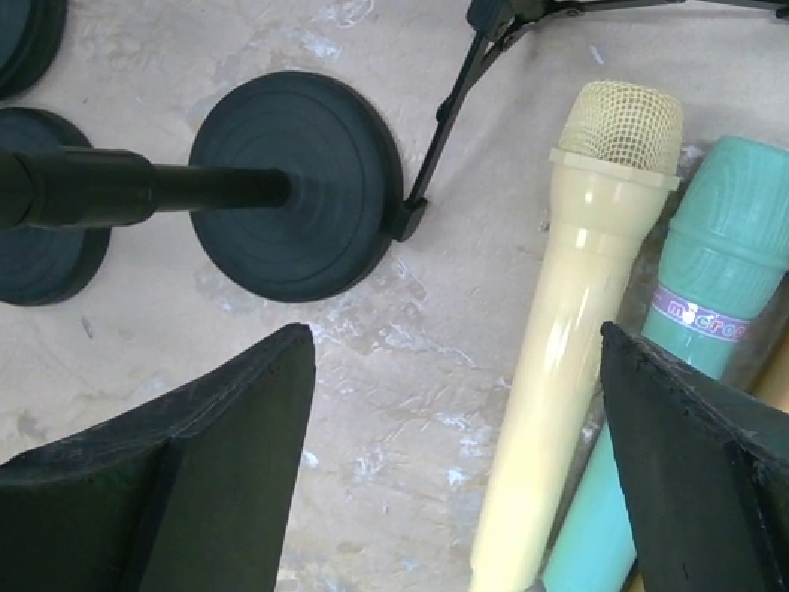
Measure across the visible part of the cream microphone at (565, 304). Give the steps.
True span: about 21.2 cm
Endpoints: (471, 567), (643, 89)
Span in pixels = sqrt((643 - 471)^2 + (567 - 89)^2) = 508 px
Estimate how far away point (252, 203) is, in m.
0.274
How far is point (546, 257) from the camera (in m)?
0.250
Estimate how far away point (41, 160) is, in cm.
17.1
